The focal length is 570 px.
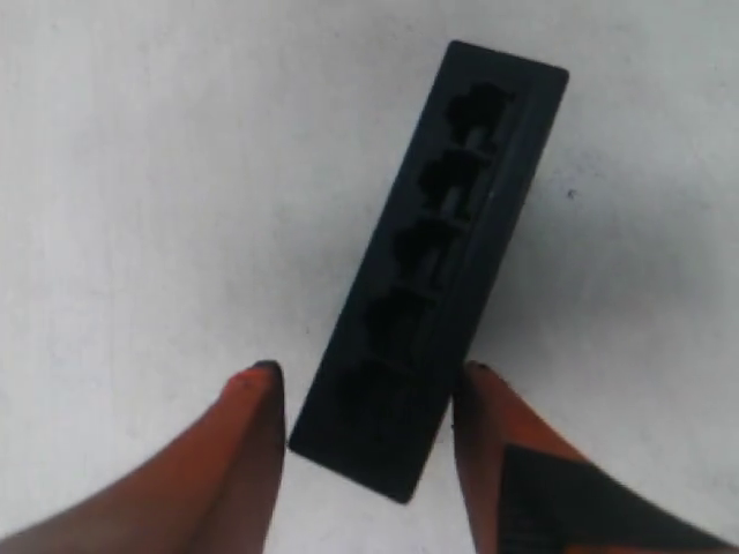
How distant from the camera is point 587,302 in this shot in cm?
14.2

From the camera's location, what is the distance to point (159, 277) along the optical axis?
162 millimetres

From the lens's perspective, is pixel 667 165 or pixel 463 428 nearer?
pixel 463 428

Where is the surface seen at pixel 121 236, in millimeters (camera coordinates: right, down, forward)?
(-72, -4, 167)

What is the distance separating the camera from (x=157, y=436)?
0.153 metres

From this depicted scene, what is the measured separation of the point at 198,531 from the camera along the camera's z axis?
62 millimetres

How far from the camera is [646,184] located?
146mm

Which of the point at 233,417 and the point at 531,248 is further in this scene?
the point at 531,248

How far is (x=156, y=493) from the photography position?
2.75 inches

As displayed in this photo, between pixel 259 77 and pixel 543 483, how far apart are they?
0.450 ft

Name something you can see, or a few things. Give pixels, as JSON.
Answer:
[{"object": "box", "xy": [450, 231]}]

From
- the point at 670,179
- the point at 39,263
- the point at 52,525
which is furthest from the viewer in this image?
the point at 39,263

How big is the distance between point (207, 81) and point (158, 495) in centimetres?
13.3

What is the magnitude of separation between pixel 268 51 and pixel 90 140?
0.200 feet

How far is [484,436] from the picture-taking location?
0.312ft

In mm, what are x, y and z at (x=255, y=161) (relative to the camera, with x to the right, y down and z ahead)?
(-32, -26, 165)

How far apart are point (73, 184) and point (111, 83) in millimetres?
33

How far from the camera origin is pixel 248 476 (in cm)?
8.9
